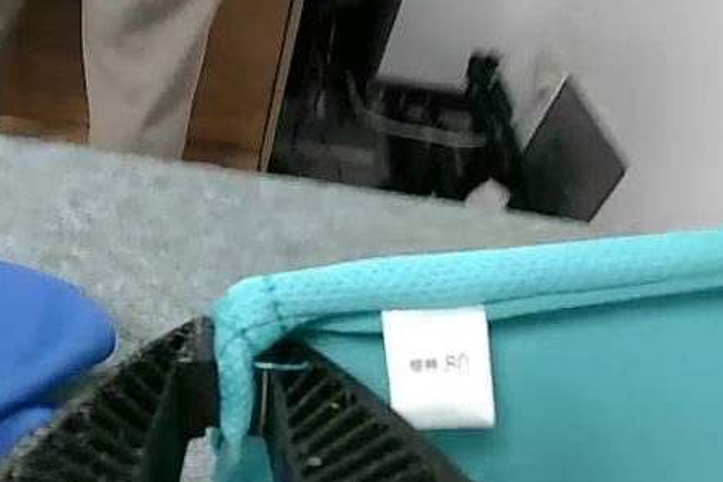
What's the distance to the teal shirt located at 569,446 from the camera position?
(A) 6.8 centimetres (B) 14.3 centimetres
B
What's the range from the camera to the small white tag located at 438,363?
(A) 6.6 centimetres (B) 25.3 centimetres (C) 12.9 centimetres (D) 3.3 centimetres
C
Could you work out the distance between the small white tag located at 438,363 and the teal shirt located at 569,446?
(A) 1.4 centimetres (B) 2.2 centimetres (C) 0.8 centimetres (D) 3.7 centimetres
D
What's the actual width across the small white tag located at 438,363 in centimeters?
1.8 centimetres
